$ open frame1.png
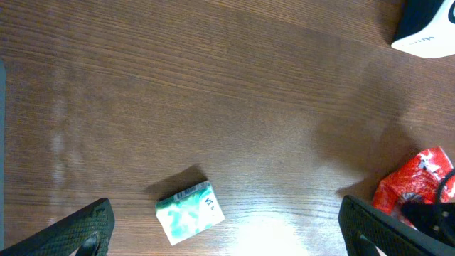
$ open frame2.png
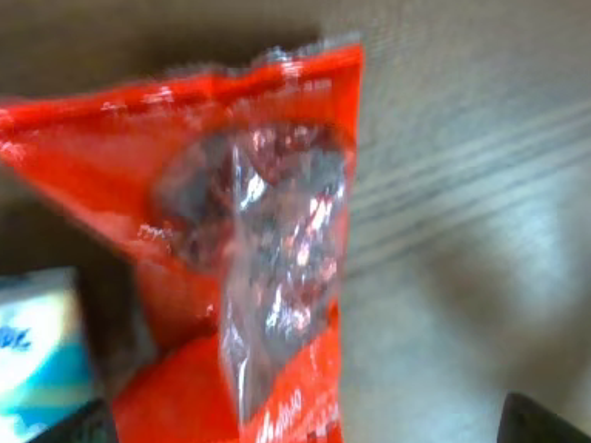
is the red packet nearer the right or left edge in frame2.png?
left
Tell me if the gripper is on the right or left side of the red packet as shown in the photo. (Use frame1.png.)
left
